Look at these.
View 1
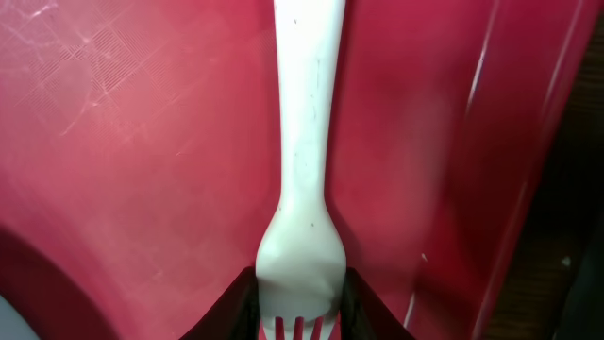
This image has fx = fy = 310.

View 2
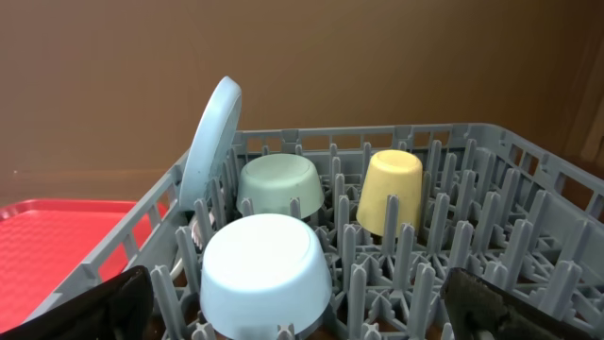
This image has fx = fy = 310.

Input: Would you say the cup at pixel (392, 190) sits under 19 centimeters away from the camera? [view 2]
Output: No
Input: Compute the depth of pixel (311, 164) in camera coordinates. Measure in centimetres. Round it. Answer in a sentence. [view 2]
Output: Looking through the camera, pixel (311, 164) is about 40 centimeters away.
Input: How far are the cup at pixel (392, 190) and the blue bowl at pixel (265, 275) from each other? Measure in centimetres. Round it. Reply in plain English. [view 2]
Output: Straight-line distance, the cup at pixel (392, 190) to the blue bowl at pixel (265, 275): 17 centimeters.
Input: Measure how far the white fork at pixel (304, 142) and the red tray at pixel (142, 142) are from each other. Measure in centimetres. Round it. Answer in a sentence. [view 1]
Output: The real-world distance between the white fork at pixel (304, 142) and the red tray at pixel (142, 142) is approximately 5 centimeters.
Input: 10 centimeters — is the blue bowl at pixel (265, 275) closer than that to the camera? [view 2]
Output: No
